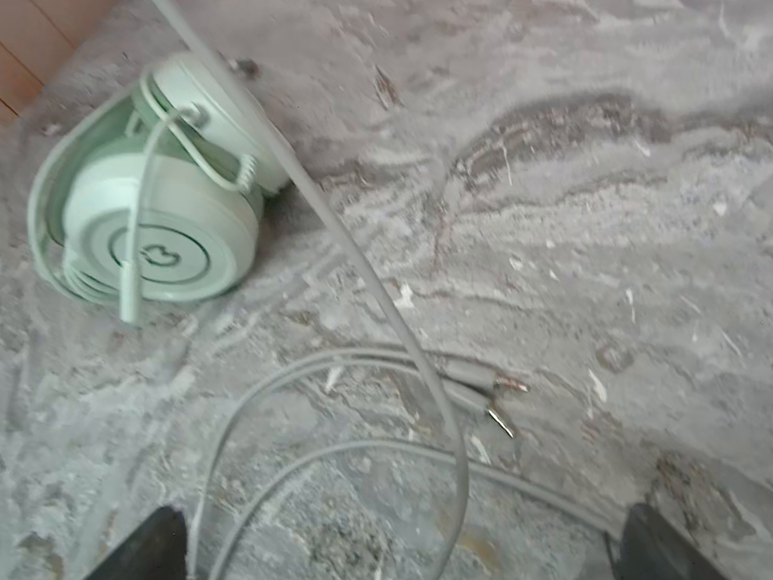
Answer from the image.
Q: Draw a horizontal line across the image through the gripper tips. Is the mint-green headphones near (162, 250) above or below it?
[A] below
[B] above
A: B
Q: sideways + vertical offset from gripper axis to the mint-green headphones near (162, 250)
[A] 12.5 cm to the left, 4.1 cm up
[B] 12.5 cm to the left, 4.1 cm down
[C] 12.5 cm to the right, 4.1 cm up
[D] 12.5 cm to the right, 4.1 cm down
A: B
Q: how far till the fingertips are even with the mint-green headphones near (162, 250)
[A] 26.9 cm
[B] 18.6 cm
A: B
